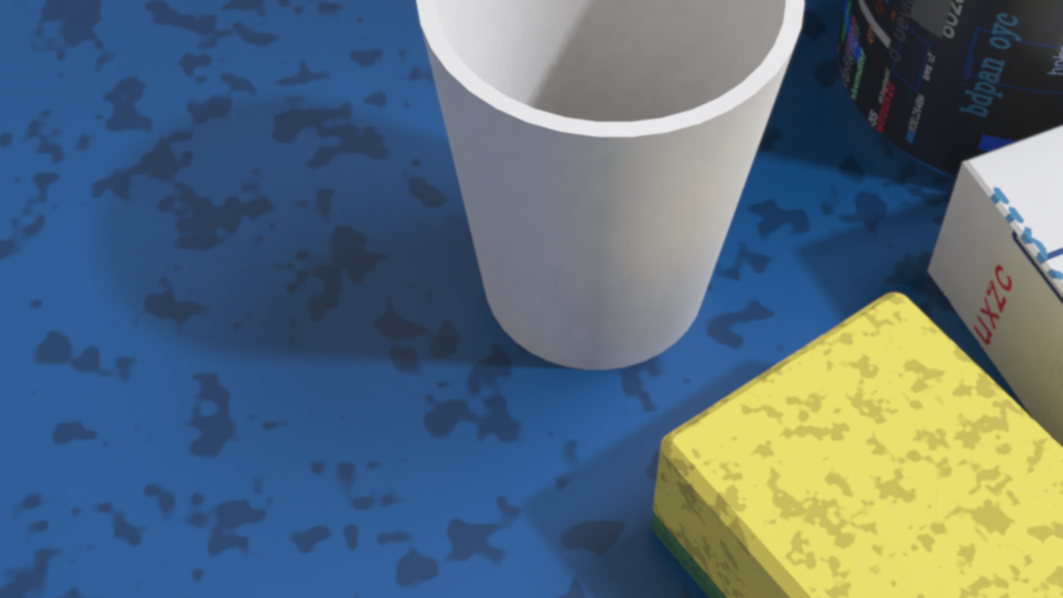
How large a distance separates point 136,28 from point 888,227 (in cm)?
17.7

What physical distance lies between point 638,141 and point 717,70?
58mm

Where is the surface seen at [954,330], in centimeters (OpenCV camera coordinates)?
(8.6, 0.6, 35.2)

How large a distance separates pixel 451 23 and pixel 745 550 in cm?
10.5

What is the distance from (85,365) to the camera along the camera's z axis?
34.7 cm

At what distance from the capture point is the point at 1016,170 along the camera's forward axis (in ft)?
1.078

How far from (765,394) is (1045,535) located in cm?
5.3

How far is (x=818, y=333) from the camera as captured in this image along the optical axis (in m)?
0.352

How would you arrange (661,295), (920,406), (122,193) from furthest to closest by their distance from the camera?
(122,193) → (661,295) → (920,406)

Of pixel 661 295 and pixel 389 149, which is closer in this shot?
pixel 661 295

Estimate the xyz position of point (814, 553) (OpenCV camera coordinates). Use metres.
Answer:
(0.047, 0.042, 0.287)

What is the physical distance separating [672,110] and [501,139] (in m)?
0.069

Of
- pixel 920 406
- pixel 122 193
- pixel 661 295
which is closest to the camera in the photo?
pixel 920 406

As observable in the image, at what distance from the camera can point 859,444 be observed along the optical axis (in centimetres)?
29.9

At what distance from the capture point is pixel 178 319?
1.159 feet

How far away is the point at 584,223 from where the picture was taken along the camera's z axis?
0.974ft

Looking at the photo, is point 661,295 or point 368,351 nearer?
point 661,295

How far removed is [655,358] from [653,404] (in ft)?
0.035

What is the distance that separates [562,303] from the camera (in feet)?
1.063

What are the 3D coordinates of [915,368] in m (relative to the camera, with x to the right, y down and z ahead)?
(0.068, 0.012, 0.309)

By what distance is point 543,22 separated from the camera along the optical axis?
0.331 m

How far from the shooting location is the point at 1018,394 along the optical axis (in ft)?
1.120
